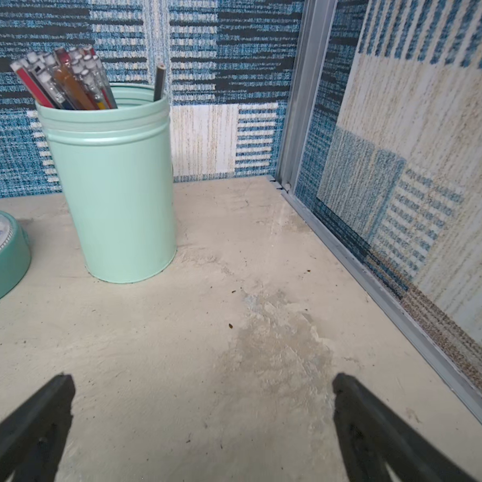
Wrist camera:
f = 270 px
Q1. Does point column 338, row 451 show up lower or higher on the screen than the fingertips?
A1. lower

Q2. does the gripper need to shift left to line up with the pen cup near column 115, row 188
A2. yep

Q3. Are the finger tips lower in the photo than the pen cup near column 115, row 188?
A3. yep

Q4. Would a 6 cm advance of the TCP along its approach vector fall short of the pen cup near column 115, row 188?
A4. yep

